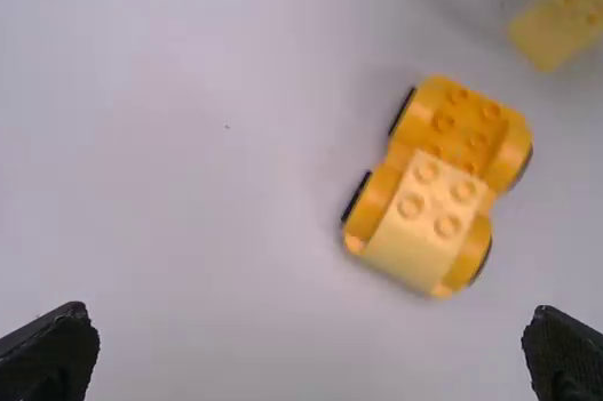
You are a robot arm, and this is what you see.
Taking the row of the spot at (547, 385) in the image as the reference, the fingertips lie above it.
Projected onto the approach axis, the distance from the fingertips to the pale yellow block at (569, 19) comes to 6.2in.
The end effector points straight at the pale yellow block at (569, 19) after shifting 5.1in right and 1.7in up.
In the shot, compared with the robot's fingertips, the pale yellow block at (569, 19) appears higher.
